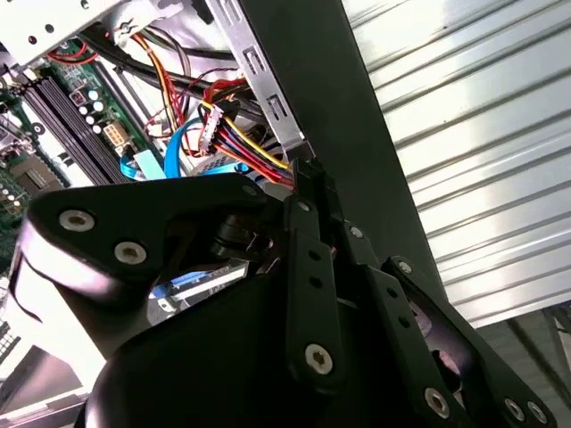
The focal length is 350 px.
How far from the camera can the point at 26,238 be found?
6.8cm

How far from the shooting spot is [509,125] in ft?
1.097

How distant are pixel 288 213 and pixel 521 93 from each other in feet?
1.044

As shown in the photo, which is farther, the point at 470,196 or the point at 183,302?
the point at 470,196

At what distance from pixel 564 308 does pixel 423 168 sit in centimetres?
39.5

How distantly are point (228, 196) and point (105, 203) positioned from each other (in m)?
0.036

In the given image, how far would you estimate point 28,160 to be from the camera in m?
0.333

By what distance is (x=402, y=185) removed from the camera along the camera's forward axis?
176 mm

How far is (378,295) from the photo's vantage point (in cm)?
9.1

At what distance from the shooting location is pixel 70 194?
0.250ft

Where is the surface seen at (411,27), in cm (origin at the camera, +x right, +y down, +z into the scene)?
(10.7, -15.5, 29.2)

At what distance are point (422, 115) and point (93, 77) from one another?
0.296 metres

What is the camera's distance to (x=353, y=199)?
180 millimetres

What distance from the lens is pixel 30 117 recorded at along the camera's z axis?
1.034 feet

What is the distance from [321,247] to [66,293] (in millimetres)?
62

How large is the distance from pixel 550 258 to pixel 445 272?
12.0 centimetres

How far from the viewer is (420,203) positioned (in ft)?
1.246

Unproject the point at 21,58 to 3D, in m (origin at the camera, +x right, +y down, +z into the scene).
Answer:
(-0.117, -0.069, 0.156)

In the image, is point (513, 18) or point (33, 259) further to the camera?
point (513, 18)

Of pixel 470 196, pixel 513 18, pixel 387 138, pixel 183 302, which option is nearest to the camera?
pixel 387 138

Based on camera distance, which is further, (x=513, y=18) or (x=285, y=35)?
(x=513, y=18)

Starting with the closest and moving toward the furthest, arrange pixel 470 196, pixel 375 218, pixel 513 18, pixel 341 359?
pixel 341 359, pixel 375 218, pixel 513 18, pixel 470 196

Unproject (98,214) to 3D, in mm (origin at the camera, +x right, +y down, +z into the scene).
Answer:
(-40, 0, 76)
